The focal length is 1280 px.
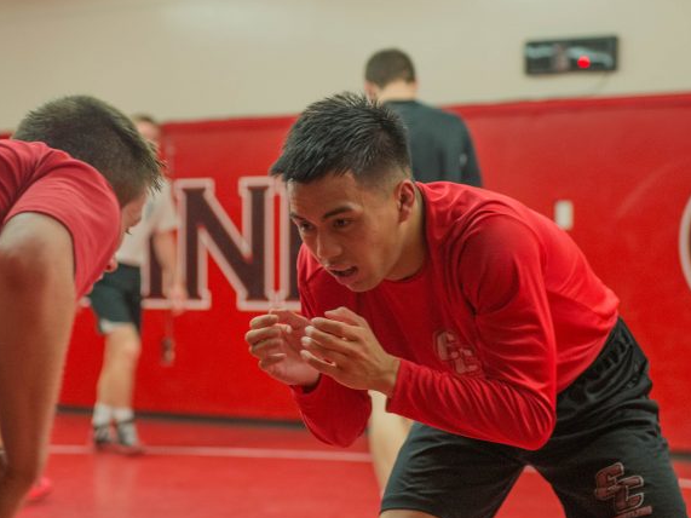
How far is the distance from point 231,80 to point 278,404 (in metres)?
2.36

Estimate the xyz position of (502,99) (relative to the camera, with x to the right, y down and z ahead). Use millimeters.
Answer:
(1007, -1019, 8225)

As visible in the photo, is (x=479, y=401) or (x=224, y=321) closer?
(x=479, y=401)

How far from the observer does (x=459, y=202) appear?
290 cm

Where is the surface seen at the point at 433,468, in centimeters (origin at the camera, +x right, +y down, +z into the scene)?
(22, 51, 314)

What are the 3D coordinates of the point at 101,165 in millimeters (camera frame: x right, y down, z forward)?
(-426, -163, 2217)

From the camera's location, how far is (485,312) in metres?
2.72

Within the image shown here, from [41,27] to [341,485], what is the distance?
200 inches

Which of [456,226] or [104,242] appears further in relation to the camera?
[456,226]

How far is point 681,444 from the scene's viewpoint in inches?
303

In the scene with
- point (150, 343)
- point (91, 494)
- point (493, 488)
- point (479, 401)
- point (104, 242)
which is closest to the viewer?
point (104, 242)

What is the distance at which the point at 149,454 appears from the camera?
25.4 feet

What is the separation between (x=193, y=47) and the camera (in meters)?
9.40

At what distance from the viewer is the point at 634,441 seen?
313 centimetres

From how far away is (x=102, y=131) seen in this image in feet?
7.35

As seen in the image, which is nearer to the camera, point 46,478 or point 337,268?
point 337,268

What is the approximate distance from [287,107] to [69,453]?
288cm

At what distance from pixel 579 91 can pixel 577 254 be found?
5.04 m

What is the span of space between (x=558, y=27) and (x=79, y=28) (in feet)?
12.8

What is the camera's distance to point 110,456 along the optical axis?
7611mm

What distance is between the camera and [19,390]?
1.81 m

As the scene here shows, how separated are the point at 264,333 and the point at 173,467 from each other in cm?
481

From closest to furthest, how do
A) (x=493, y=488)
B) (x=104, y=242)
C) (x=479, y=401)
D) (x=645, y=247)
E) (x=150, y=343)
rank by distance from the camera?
(x=104, y=242)
(x=479, y=401)
(x=493, y=488)
(x=645, y=247)
(x=150, y=343)
